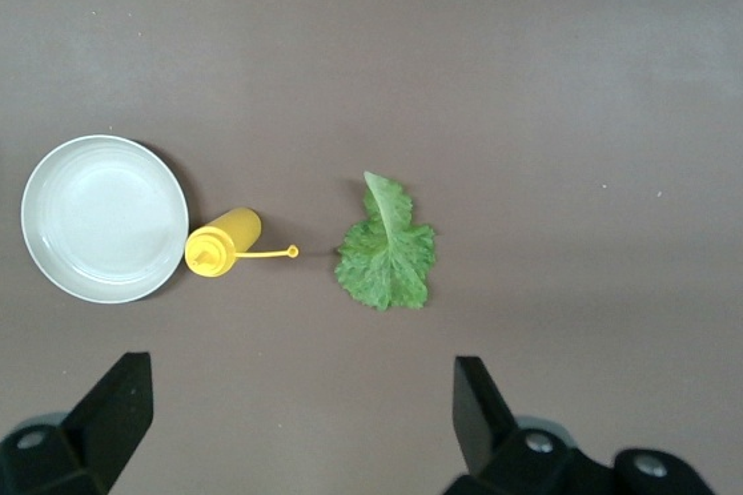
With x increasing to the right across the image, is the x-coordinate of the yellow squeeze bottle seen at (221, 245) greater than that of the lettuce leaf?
no
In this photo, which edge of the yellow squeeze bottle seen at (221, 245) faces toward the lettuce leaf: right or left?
right
